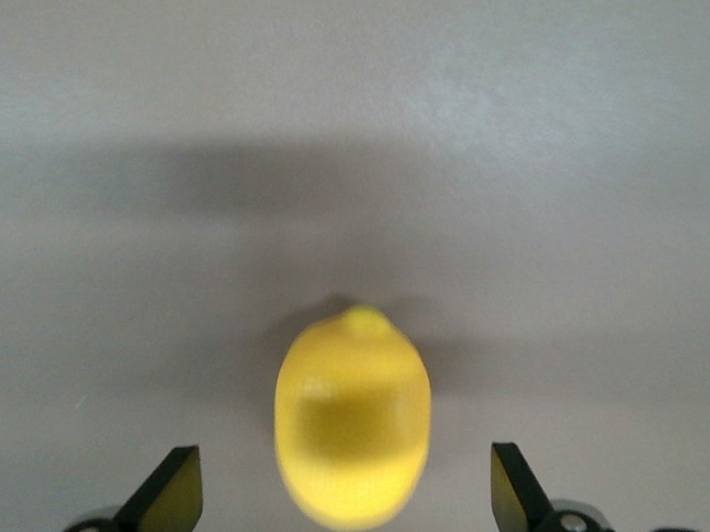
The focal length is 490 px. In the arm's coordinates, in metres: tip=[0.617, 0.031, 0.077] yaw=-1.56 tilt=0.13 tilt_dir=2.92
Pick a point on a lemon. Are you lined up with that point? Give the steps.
Lemon: at (353, 430)
Where the gripper would land: (350, 423)
Error right in the image ≈ 0.001 m
Error up in the image ≈ -0.003 m
Image right, in the arm's axes = (cos(yaw), sin(yaw)) = (cos(-1.56), sin(-1.56)) = (0.011, -1.000)
Image up, in the arm's axes = (-sin(yaw), cos(yaw)) = (1.000, 0.011)
Move = error right × image right + error up × image up = 0.001 × (0.011, -1.000) + (-0.003) × (1.000, 0.011) = (-0.003, -0.001) m
Target = tip + move = (0.617, 0.031) + (-0.003, -0.001) = (0.614, 0.030) m
Distance to move = √((-0.003)² + (-0.001)²) = 0.003 m
Lined up (within 0.02 m)? 0.003 < 0.02, so yes
